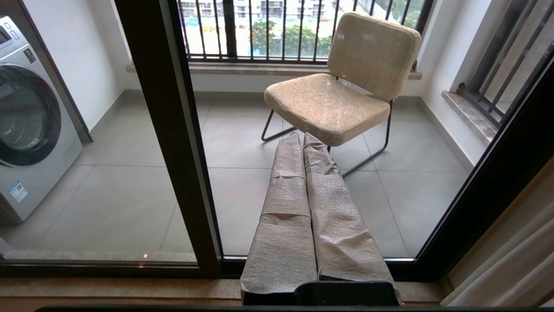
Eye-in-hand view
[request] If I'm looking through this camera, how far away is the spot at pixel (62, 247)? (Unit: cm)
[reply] 128.2 centimeters or so.
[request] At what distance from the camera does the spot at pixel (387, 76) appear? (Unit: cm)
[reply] About 145.8 centimeters from the camera.
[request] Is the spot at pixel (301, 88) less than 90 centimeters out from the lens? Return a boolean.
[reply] False
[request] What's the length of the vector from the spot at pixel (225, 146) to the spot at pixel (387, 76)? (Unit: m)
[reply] Just about 1.019 meters.
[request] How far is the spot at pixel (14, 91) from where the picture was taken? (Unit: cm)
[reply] Estimated at 122.7 centimeters.
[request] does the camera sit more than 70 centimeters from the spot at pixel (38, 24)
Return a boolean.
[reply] True
